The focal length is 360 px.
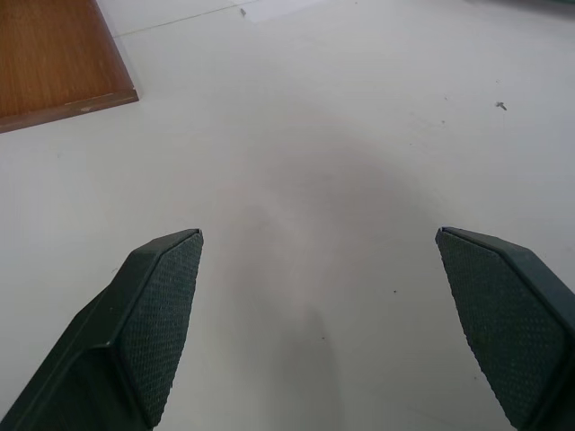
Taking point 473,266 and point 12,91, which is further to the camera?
point 12,91

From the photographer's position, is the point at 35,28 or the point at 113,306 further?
the point at 35,28

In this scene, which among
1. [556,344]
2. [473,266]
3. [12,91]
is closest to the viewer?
[556,344]

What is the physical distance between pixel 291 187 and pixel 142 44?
16.2 centimetres

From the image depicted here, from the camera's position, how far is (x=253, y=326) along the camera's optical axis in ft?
0.442

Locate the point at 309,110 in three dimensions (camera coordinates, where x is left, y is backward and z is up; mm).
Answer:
(-13, -213, 64)

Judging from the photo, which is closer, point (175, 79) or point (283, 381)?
point (283, 381)

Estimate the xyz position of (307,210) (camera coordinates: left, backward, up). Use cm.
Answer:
(-1.0, -17.2, 0.3)

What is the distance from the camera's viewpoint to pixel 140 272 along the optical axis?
0.070 metres

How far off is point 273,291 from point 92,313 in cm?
8.9

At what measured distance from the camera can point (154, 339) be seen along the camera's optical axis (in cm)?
6.9

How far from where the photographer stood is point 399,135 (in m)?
0.206

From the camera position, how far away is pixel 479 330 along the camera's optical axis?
0.081 meters

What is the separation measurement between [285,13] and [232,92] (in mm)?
109

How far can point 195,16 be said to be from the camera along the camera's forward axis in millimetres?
270

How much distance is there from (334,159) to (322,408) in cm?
12.2

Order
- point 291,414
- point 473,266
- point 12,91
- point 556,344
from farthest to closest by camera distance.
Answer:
point 12,91
point 291,414
point 473,266
point 556,344

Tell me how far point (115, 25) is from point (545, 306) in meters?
0.303

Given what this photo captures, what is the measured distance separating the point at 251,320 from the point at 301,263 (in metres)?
0.033

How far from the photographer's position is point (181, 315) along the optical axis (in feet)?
0.271

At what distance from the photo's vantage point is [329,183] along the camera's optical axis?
182mm

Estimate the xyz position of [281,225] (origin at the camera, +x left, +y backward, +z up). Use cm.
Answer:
(0.3, -16.6, -0.4)

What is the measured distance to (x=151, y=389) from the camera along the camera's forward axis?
0.217 feet
